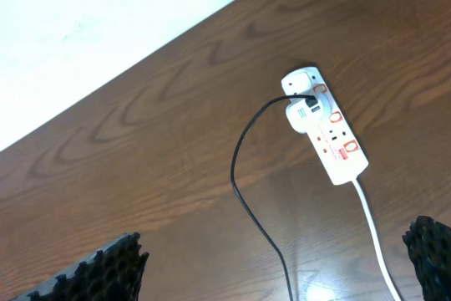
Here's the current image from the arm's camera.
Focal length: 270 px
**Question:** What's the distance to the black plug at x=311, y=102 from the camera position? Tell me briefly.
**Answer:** I'd say 0.422 meters.

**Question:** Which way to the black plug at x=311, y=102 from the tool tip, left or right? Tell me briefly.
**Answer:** Pretty sure it's right.

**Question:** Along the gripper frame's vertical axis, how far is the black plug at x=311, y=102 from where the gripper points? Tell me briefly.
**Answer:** Move the gripper 0.038 meters down.

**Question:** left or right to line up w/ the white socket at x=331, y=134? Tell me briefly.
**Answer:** Right, I think.

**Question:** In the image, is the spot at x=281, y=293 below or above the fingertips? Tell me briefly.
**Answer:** The spot at x=281, y=293 appears below the fingertips in the image.

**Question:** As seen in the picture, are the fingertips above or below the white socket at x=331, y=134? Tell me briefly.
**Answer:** The fingertips appear below the white socket at x=331, y=134 in the picture.

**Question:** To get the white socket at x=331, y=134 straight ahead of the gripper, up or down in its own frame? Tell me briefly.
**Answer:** Move the gripper down.

